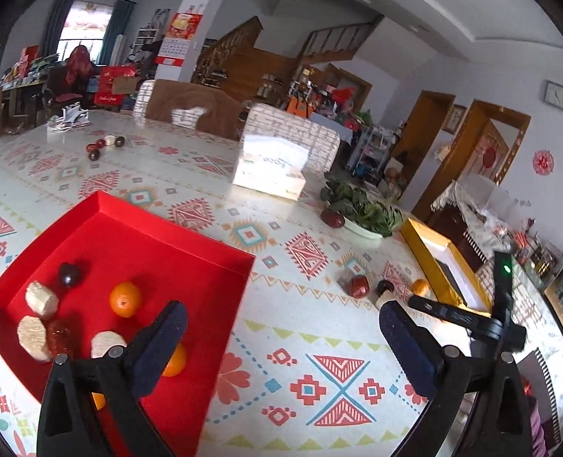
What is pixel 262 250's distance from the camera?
321 millimetres

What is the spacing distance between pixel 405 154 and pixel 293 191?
3834 millimetres

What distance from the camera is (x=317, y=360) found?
210 mm

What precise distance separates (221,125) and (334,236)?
693 millimetres

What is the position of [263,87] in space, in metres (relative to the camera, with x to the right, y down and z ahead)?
(-0.283, -2.166, 3.016)

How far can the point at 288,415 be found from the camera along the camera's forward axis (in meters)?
0.152

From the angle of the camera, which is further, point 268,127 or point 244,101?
point 244,101

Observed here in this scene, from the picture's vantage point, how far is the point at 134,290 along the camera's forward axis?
16.5 cm

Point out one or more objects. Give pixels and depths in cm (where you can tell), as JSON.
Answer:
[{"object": "red tray", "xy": [195, 241], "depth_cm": 24.9}, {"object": "dark plum", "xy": [69, 275]}]

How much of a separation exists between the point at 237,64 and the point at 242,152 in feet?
13.280

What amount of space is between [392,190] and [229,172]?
10.752 feet

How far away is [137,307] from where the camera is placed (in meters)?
0.163

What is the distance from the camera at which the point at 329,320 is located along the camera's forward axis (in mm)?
260

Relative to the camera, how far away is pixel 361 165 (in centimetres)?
378.5

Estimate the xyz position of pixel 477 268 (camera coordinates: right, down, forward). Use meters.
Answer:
(1.364, 0.267, 1.143)

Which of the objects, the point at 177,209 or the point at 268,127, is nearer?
the point at 177,209

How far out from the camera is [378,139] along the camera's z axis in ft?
11.733

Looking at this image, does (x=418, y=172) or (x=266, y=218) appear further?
(x=418, y=172)
